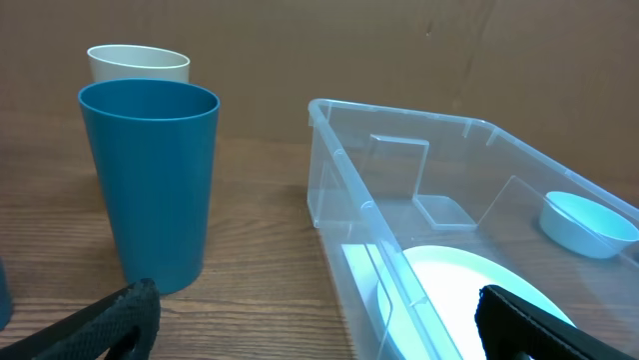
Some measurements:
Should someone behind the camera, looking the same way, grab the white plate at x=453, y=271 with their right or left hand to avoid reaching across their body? right
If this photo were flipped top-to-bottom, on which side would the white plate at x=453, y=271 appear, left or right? right
